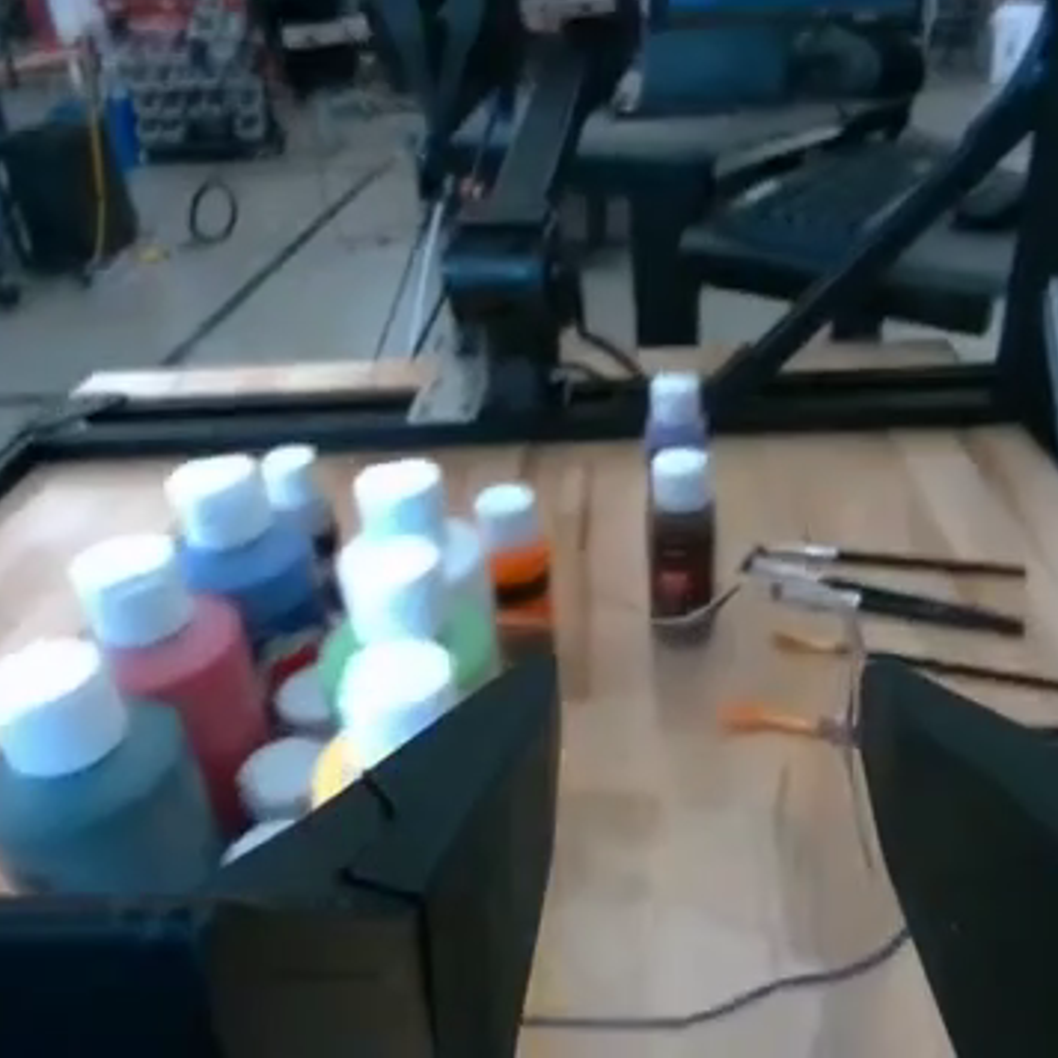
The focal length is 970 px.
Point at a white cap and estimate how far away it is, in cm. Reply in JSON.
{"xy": [52, 702], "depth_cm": 22.2}
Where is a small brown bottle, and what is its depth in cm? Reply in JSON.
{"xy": [679, 468], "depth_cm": 45.0}
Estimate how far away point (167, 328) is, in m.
3.494
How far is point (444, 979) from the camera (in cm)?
6.5
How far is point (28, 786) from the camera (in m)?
0.226
